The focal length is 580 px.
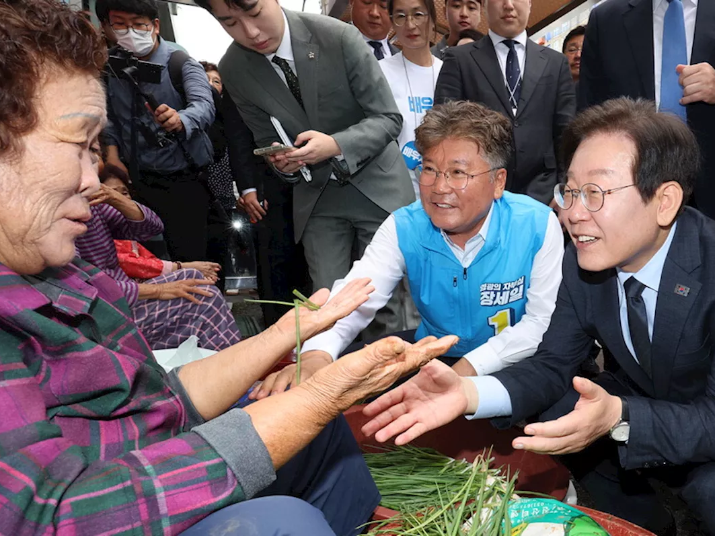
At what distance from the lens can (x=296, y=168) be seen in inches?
98.7

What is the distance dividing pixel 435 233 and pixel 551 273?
0.44 metres

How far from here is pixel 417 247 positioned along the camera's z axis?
83.6 inches

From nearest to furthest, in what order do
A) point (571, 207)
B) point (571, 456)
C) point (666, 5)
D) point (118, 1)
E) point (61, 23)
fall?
point (61, 23) → point (571, 207) → point (571, 456) → point (666, 5) → point (118, 1)

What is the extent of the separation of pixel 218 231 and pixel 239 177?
121cm

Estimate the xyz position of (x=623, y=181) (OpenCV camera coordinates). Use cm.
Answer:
(68, -22, 146)

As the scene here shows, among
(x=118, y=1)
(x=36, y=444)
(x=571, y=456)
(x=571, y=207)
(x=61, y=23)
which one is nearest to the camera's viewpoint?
(x=36, y=444)

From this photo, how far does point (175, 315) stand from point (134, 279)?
40 cm

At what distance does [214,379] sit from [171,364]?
2.08 feet

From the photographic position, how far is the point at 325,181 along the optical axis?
2.68 metres

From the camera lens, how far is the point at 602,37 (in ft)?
8.05

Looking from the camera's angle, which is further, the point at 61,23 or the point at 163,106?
the point at 163,106

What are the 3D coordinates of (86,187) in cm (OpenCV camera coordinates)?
(-48, -14, 105)

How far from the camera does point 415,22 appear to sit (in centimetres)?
299

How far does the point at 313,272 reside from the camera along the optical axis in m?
2.86

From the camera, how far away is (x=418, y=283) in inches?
86.9

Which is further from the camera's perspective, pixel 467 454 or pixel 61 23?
pixel 467 454

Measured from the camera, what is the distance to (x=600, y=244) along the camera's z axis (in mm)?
1502

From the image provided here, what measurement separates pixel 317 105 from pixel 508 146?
3.03 feet

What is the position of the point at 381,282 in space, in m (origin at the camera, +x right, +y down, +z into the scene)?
(0.09, 0.05, 2.18)

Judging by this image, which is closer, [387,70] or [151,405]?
[151,405]

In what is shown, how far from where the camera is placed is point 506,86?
2824 millimetres

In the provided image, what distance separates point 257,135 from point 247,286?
2.66 m
